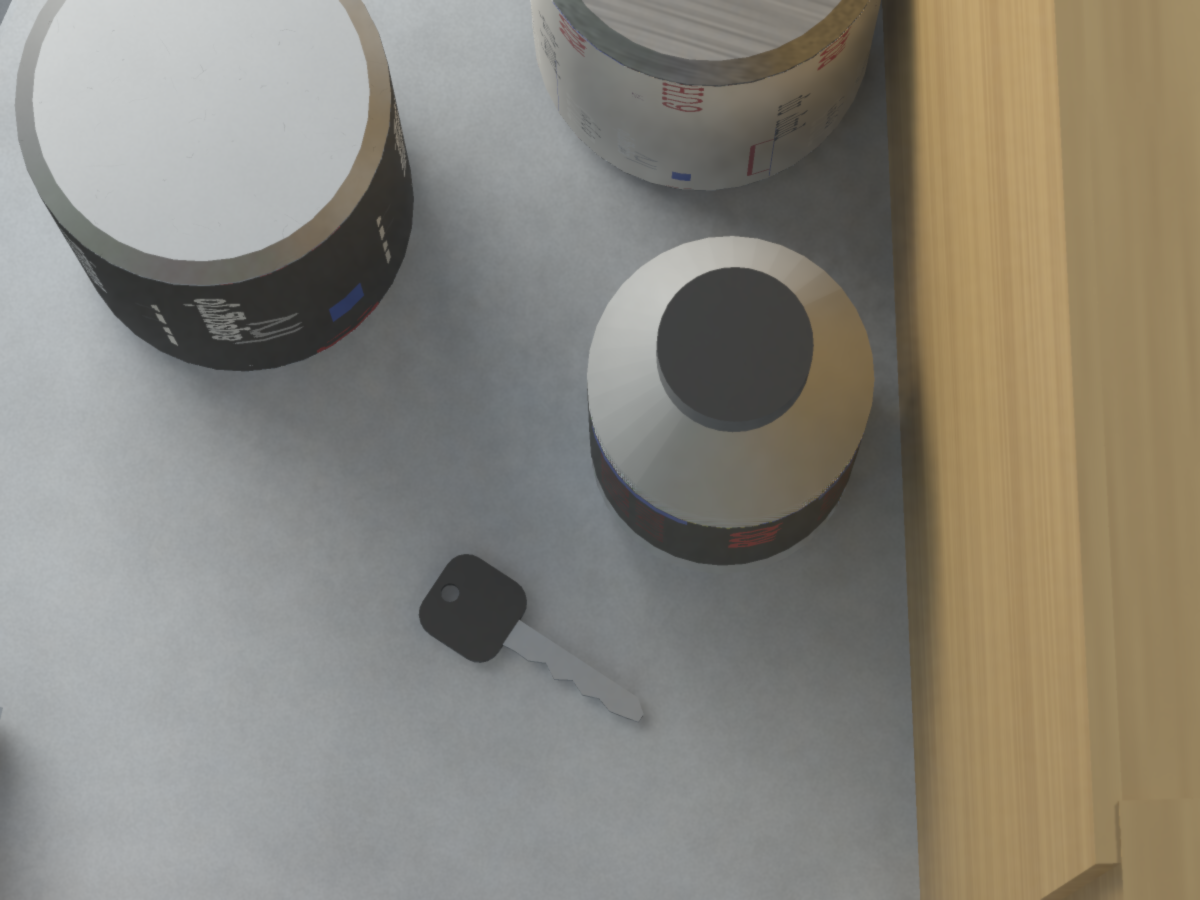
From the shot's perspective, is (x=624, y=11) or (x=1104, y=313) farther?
(x=624, y=11)

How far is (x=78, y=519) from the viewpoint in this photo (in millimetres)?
1029

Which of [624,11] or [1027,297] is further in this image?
[624,11]

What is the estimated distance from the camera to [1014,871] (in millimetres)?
774

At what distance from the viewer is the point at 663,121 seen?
972mm

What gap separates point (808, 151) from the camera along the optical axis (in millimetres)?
1032

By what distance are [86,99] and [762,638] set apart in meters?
0.198

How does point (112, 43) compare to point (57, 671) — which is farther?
point (57, 671)

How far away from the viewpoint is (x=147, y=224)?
3.039 feet

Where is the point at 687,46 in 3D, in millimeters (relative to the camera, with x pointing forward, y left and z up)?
(931, -17, 79)

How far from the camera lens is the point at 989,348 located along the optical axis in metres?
0.790

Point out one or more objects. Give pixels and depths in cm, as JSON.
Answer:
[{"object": "can", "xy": [221, 168], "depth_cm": 92.8}, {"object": "key", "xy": [500, 625], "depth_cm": 102.2}]

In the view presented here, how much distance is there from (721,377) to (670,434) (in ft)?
0.083

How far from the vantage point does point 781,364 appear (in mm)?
906

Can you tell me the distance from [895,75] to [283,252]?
0.503ft

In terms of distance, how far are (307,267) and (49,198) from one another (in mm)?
53

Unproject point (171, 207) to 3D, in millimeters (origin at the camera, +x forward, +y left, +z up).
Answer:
(927, 84, 47)

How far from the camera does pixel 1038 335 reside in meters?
0.701
